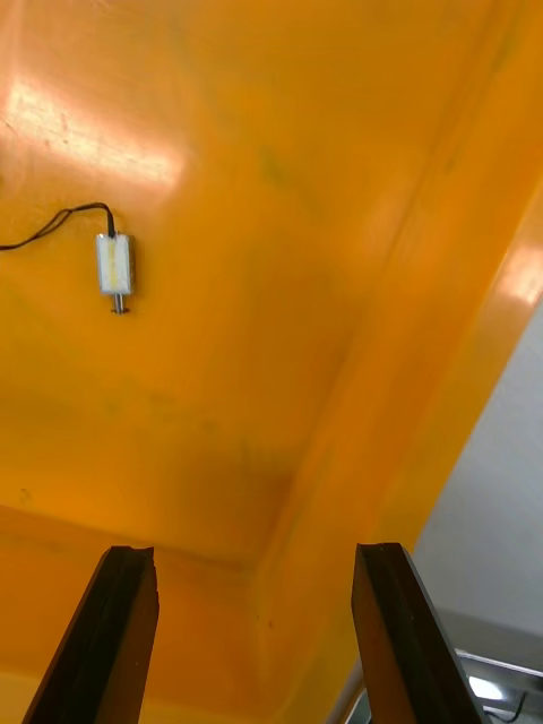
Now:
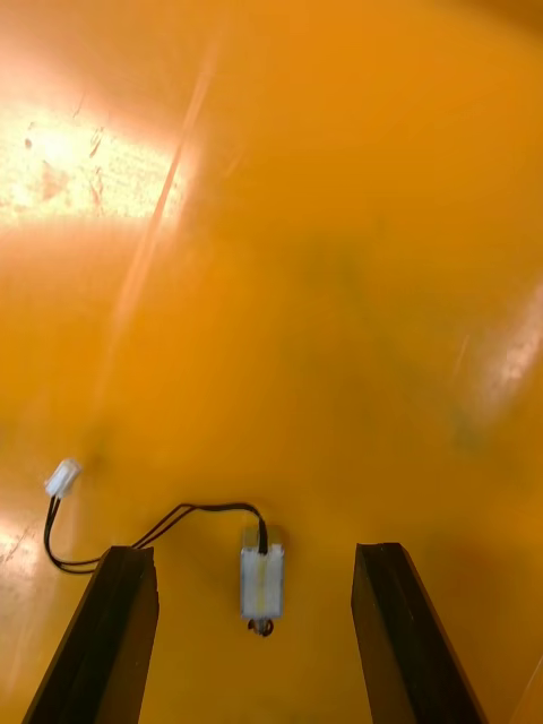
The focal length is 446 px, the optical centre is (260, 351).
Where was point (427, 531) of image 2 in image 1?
[250, 247]
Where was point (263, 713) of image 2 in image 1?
[133, 394]
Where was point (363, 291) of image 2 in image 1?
[189, 41]
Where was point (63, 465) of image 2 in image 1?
out of view
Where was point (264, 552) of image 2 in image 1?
[111, 236]
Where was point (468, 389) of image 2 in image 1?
[277, 129]
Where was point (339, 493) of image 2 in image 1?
[180, 212]
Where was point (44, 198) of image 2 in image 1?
out of view
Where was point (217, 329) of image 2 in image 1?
[77, 69]
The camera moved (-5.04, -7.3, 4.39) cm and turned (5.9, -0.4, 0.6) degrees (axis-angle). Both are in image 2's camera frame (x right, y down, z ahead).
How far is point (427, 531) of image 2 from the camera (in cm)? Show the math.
Same point in image 1: (250, 247)
Lens distortion: small
Corrected for the turn = (250, 247) rotated by (-5.9, 0.4, -0.6) degrees = (252, 295)
Parallax in y = 295 - 531 = -236 px
Pixels from centre = 295 - 351 = -56 px
Depth = (focal length × move down - pixels from centre × move ahead) / parallax = (446 × (-7.3) - (-56) × 4.39) / (-236) = (-3255.8 - (-245.84)) / (-236) = -3009.96 / (-236) = 12.8 cm
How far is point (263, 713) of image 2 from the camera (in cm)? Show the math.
Same point in image 1: (133, 394)
Lens distortion: too large to triangulate
Depth ≈ 13.3 cm
